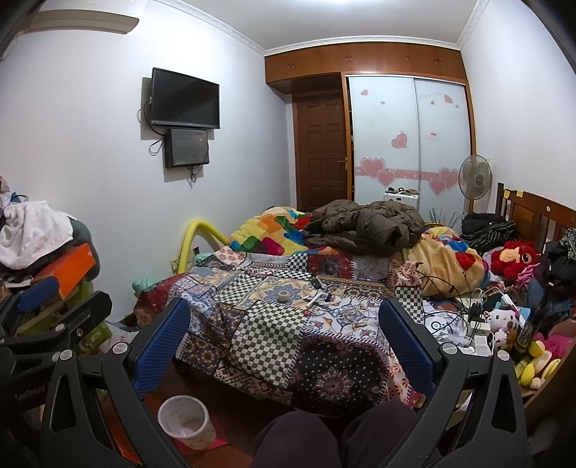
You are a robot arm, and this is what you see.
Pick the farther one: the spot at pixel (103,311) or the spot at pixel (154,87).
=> spot at pixel (154,87)
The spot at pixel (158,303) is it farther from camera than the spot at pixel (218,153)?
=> nope
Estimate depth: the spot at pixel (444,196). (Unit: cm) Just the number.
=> 208
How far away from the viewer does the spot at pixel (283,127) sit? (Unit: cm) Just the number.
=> 306
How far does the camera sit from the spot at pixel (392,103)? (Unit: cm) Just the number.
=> 201
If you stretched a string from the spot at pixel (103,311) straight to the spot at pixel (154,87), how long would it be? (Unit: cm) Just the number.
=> 159
